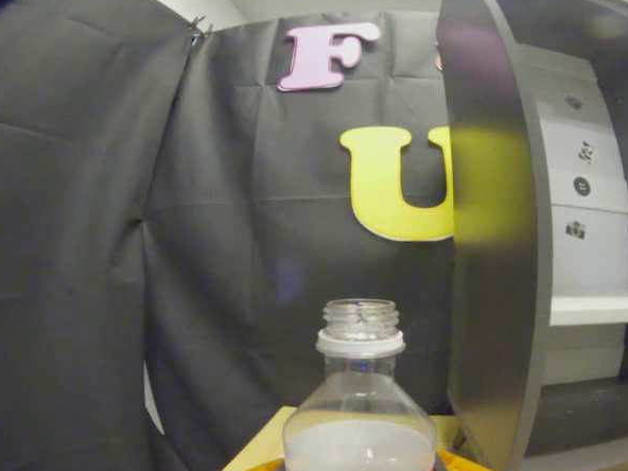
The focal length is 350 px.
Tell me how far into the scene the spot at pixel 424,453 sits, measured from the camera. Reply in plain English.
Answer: Somewhere near 0.089 metres.
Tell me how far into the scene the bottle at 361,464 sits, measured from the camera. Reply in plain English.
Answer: Somewhere near 0.083 metres.
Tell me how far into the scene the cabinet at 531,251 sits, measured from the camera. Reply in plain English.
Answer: Somewhere near 0.261 metres.
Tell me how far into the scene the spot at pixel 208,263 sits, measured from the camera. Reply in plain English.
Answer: Somewhere near 0.806 metres.
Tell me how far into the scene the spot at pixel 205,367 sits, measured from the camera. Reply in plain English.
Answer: Somewhere near 0.780 metres.
